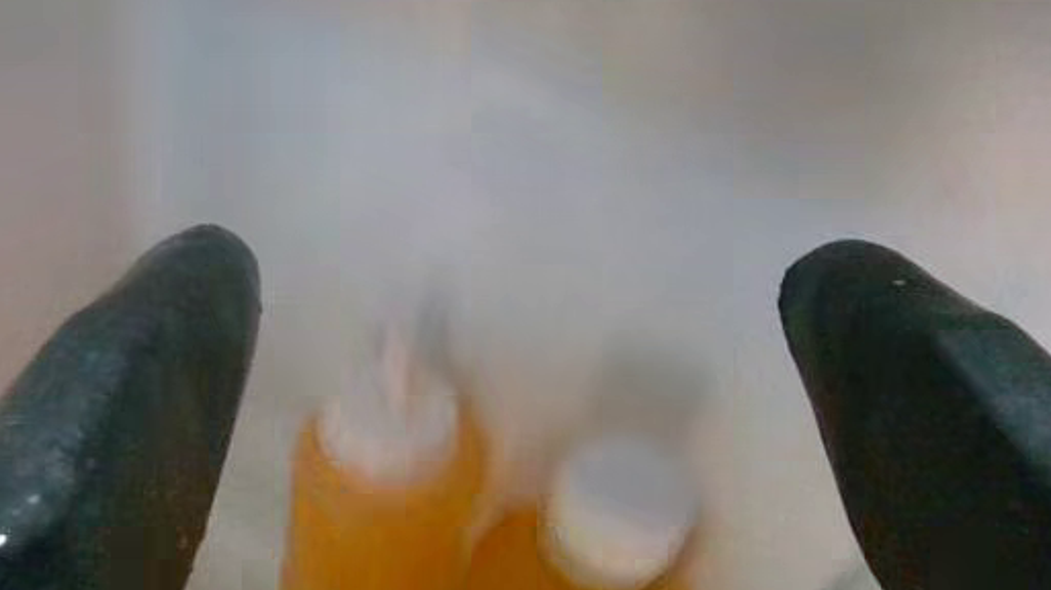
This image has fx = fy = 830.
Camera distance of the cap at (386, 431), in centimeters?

20.9 centimeters, roughly.

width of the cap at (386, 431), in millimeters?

It's about 30 millimeters across.

